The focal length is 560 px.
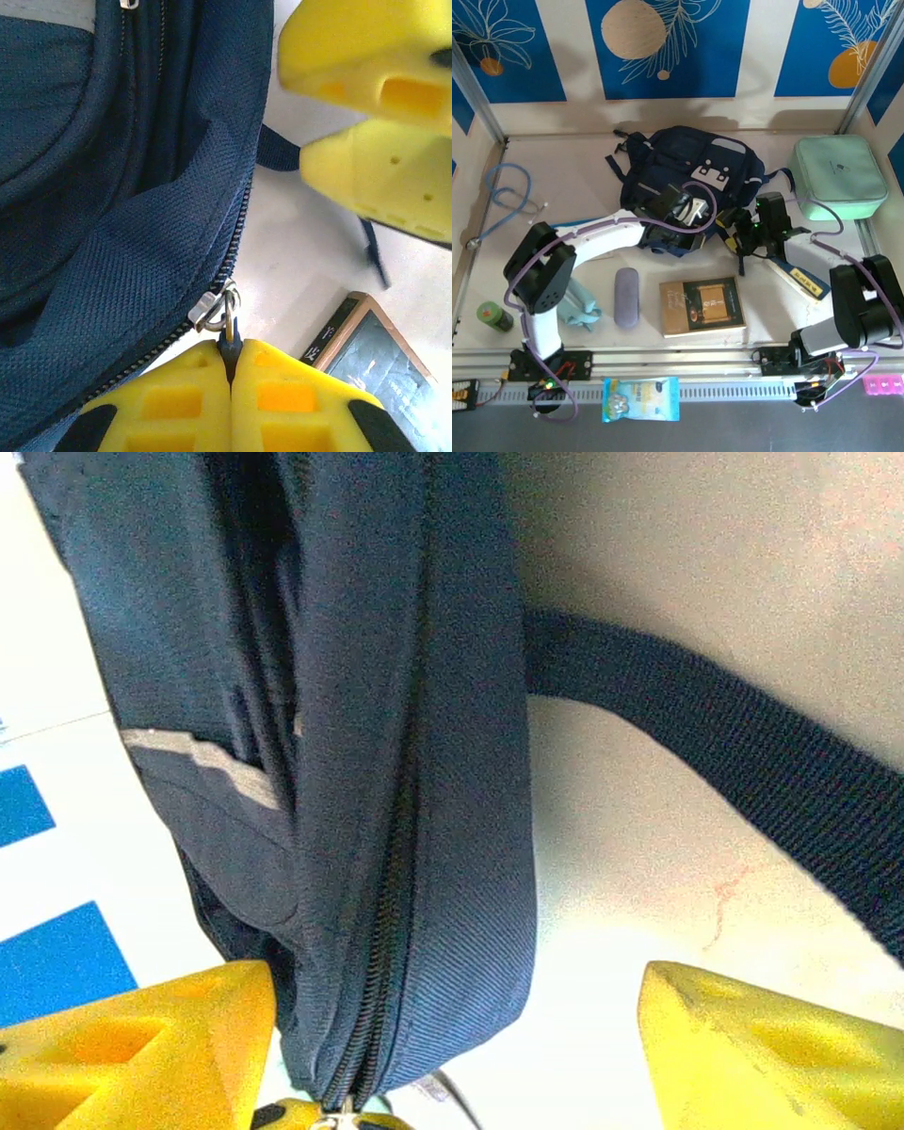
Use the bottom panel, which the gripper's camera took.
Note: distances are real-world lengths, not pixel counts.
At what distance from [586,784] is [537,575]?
54 mm

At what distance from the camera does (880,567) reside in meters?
0.083

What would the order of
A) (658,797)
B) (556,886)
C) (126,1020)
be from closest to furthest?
(126,1020) → (658,797) → (556,886)

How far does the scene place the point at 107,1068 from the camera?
0.060m

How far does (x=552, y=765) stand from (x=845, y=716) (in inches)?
2.80

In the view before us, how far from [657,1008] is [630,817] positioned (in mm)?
60

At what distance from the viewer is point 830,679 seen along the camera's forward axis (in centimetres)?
9.4

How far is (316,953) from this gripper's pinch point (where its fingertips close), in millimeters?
31

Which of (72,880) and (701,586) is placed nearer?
(701,586)

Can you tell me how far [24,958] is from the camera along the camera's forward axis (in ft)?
2.157

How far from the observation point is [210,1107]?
0.073 meters

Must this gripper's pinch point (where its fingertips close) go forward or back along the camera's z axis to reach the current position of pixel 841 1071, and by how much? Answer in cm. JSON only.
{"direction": "back", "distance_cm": 3.3}

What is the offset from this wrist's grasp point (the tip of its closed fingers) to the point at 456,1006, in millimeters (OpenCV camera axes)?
(0, 16, 34)

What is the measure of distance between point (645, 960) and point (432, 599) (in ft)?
0.382

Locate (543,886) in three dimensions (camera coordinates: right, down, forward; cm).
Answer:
(3.0, 3.1, 17.9)

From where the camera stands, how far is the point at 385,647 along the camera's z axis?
92 millimetres

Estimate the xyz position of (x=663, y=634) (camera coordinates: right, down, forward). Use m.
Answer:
(0.044, -0.032, 0.113)

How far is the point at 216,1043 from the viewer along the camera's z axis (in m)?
0.074

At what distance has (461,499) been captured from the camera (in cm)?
9.1

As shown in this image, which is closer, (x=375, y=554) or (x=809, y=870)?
(x=375, y=554)

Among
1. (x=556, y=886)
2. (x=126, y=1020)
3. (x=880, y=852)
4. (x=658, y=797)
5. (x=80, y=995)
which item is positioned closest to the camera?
(x=126, y=1020)

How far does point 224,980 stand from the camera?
0.082 metres

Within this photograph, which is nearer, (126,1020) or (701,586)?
(126,1020)

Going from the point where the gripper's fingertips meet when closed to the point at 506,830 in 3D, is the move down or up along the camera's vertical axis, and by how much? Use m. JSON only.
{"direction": "up", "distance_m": 0.025}

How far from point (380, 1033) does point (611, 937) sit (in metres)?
0.078

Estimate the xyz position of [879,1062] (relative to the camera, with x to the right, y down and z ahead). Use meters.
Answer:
(0.048, 0.030, 0.062)

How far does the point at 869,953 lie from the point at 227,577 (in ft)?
0.498
